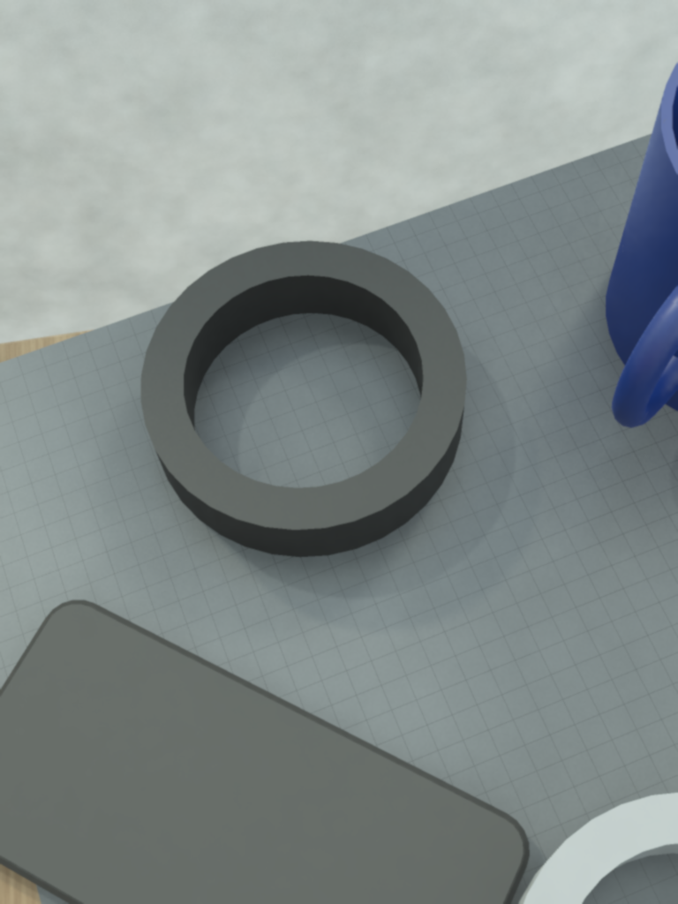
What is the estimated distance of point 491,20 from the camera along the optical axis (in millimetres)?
755

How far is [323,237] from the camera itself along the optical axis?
93.5cm

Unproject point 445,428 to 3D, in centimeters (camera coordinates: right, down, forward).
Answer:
(3.3, -0.7, 38.1)

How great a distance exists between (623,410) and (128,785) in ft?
0.583

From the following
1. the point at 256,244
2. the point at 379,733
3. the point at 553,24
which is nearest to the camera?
the point at 379,733

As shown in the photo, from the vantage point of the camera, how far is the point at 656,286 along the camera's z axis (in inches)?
14.48

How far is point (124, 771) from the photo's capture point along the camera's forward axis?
0.357 metres

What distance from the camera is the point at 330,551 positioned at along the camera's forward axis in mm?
388

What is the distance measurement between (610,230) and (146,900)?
0.269 m

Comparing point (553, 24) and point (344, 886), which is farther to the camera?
point (553, 24)

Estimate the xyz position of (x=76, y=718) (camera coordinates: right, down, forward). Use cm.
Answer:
(-7.7, 7.8, 36.4)

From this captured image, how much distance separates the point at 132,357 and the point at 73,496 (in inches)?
2.11

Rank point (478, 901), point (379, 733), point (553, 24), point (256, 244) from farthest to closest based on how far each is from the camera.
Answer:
1. point (256, 244)
2. point (553, 24)
3. point (379, 733)
4. point (478, 901)

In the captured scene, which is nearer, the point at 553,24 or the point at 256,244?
the point at 553,24

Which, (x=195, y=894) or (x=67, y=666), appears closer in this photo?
(x=195, y=894)

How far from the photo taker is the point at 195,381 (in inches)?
16.19

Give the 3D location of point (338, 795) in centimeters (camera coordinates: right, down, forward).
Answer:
(0.0, 9.8, 35.2)

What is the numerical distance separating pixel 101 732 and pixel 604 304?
0.218 metres

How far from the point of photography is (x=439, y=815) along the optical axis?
1.142 ft

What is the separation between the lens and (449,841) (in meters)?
0.345

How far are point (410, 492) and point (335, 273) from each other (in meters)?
0.081

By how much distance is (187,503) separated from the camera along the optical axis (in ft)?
1.291

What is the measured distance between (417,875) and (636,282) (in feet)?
0.613
